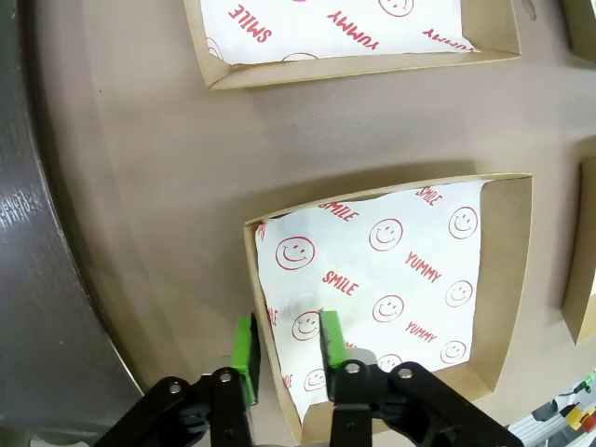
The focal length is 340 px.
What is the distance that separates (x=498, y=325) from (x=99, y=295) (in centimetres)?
22.4

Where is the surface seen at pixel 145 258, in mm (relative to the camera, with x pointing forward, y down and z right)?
(152, 15, -74)

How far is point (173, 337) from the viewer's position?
0.552 feet

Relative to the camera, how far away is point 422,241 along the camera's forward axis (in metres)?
0.17

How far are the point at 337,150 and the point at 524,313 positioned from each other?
17.7 cm

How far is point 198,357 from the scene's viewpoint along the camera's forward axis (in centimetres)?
17.4

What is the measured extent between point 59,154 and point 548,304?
32.1 centimetres

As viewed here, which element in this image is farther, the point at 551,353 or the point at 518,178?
the point at 551,353

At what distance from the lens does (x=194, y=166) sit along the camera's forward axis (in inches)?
5.57

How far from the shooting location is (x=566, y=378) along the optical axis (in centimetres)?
23.9

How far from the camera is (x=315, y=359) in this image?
0.579ft

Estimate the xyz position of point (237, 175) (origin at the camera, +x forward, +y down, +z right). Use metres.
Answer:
(0.145, -0.023, -0.027)

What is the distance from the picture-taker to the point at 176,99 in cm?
13.1

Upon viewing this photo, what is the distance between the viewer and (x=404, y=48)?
0.433 ft

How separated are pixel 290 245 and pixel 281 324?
4.2 centimetres

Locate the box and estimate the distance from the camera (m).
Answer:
(391,270), 0.168 m

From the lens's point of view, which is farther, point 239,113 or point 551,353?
point 551,353

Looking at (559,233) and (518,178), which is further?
(559,233)
